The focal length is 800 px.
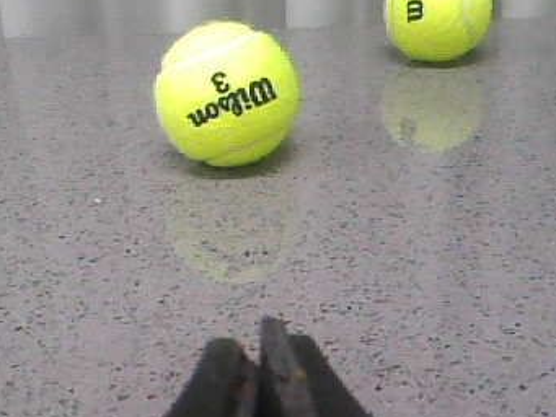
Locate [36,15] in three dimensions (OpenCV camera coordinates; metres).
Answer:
(-0.196, -0.157, 0.648)

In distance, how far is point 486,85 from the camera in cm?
49.4

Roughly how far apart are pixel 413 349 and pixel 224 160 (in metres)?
0.154

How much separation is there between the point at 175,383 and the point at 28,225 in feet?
0.437

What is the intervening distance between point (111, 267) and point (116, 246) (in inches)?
0.70

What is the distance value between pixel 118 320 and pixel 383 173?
15.8 cm

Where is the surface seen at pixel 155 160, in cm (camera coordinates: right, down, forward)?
(-6.2, -2.4, 40.1)

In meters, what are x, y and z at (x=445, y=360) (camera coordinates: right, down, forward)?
(0.051, 0.047, 0.247)

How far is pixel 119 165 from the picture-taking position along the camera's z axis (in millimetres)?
399

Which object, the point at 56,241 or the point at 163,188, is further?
the point at 163,188

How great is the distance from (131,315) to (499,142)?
0.221 meters

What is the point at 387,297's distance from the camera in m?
0.280

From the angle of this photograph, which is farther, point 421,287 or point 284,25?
point 284,25

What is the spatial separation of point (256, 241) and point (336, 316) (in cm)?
6.1

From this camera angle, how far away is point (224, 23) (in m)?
0.377

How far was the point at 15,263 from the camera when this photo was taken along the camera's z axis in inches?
12.26

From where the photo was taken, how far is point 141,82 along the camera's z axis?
0.530 meters

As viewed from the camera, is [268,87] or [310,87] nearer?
[268,87]

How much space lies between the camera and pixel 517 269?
294 millimetres

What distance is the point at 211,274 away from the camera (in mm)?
299

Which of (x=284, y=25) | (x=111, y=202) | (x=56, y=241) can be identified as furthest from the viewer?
(x=284, y=25)

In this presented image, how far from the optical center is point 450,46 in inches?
20.32

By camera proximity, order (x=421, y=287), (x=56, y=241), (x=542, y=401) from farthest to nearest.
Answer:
(x=56, y=241) → (x=421, y=287) → (x=542, y=401)
